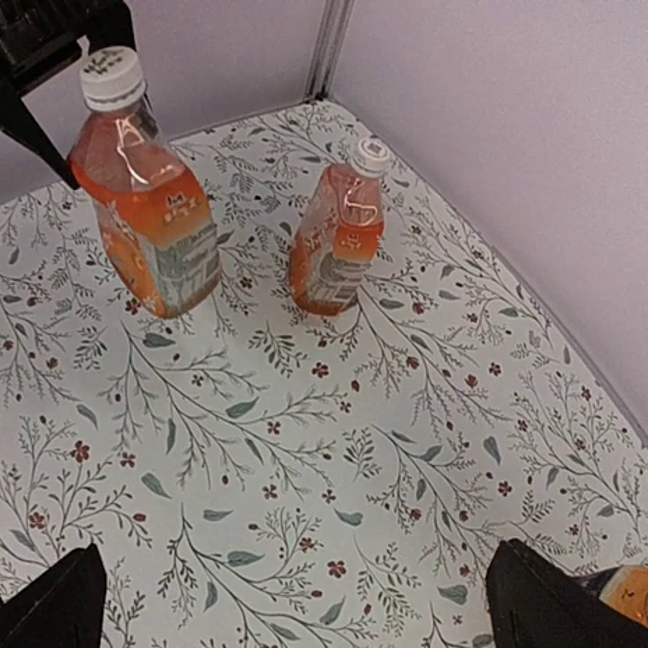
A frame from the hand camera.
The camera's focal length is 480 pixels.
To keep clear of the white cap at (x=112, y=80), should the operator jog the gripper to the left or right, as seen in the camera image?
right
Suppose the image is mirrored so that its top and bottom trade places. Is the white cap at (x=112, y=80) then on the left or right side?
left
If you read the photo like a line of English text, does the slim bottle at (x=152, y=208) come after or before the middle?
before
